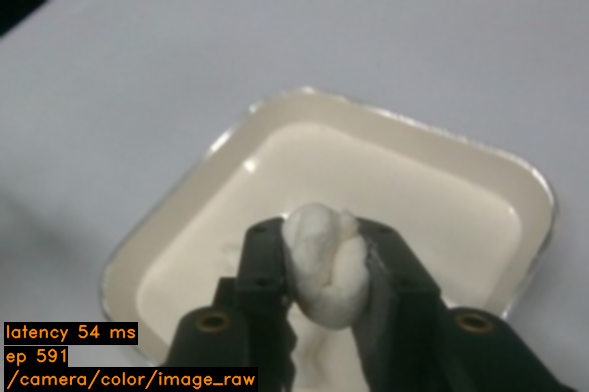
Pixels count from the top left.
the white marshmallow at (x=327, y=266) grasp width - 16 mm
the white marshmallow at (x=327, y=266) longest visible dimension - 28 mm
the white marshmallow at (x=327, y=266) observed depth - 94 mm
